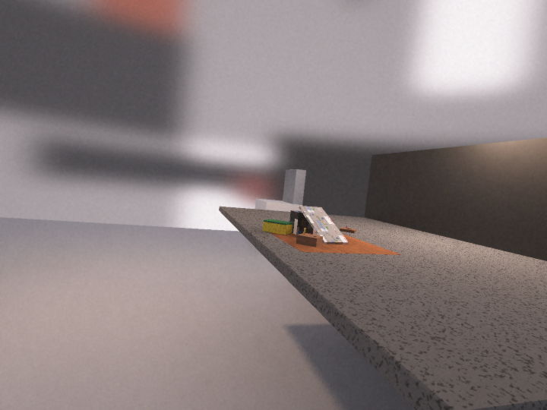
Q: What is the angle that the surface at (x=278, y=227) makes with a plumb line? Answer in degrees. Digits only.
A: 1
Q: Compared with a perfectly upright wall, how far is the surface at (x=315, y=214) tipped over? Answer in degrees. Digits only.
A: 63
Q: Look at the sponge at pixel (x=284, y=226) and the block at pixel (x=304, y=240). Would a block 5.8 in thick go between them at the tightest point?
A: No
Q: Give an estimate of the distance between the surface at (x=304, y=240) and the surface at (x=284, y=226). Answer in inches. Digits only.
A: 6.1
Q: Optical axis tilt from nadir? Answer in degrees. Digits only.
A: 86
